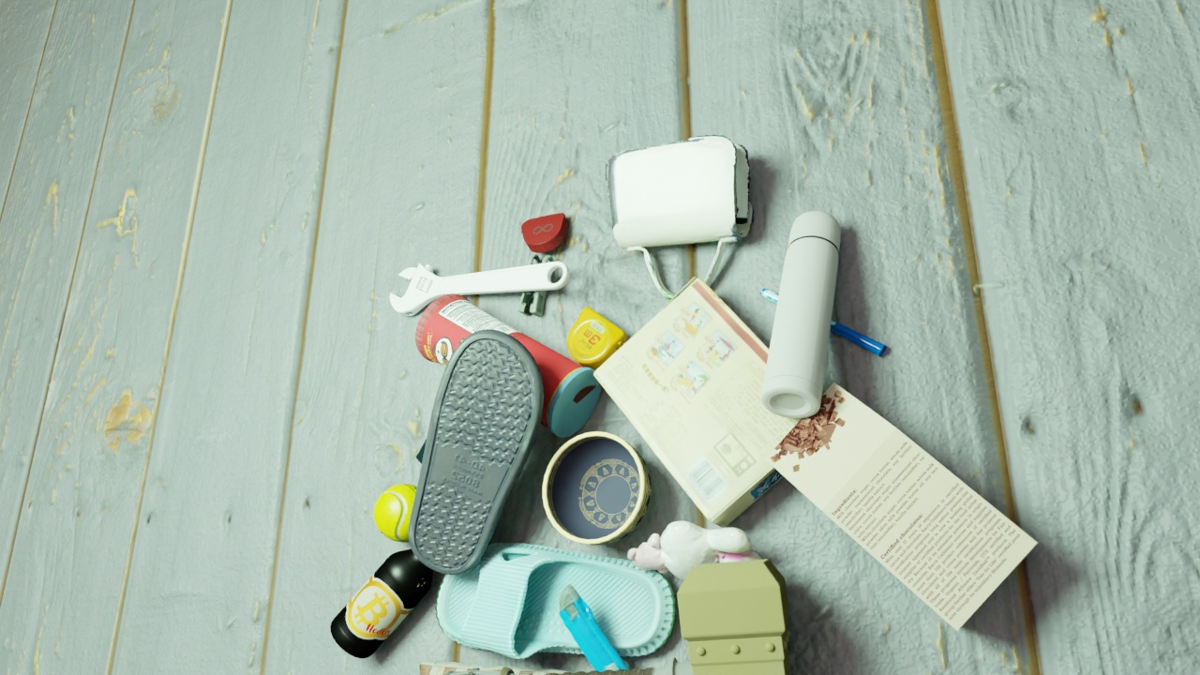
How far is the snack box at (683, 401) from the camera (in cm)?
86.9
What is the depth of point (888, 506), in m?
0.712
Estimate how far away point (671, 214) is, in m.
0.913
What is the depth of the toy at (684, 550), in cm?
82.4
